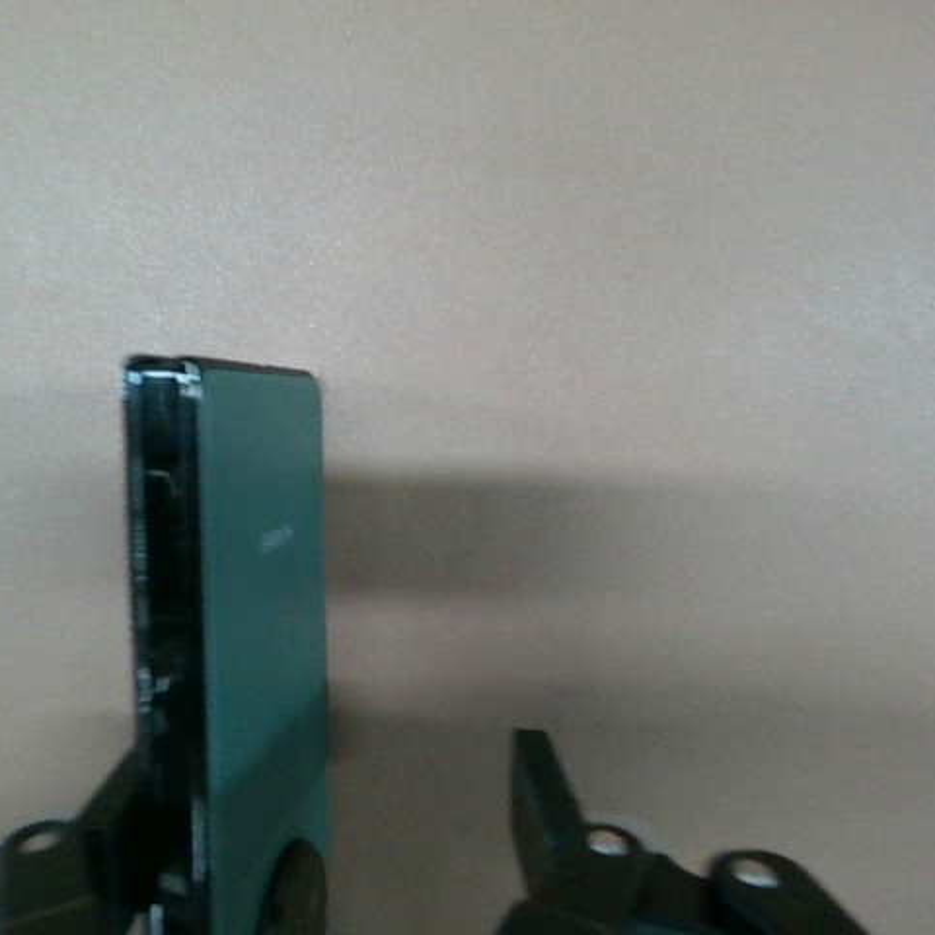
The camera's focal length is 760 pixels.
Q1. How far from the tips of my gripper is the long dark slab phone at pixel (x=263, y=585)?
A1. 5.1 cm.

